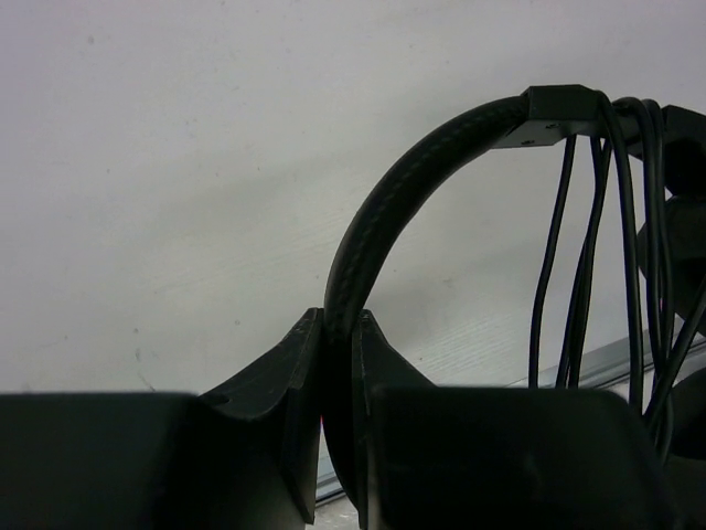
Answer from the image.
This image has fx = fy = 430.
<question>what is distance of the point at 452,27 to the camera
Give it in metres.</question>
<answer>Roughly 0.449 m.</answer>
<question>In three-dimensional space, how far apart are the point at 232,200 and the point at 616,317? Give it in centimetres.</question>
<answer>Roughly 40.5 cm.</answer>
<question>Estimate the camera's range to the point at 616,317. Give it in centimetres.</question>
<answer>Roughly 44.1 cm.</answer>
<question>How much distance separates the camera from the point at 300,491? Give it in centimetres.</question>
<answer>Roughly 8.0 cm.</answer>
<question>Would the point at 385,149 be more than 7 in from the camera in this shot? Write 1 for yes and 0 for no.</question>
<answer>1</answer>
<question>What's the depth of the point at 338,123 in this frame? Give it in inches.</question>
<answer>Roughly 16.9 in.</answer>
